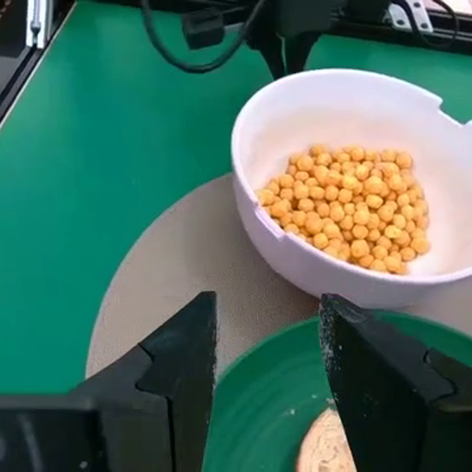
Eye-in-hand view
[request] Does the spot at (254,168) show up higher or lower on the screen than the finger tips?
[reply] In the photo, the spot at (254,168) appears higher than the finger tips.
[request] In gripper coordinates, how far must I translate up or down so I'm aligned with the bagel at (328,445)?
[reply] Move the gripper 12.9 centimeters down.
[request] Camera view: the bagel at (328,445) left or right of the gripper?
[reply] Right.
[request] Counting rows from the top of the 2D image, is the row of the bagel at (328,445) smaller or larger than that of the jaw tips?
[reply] The row number is larger for the bagel at (328,445).
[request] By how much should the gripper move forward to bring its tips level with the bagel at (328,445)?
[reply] Something like 7.9 centimeters.
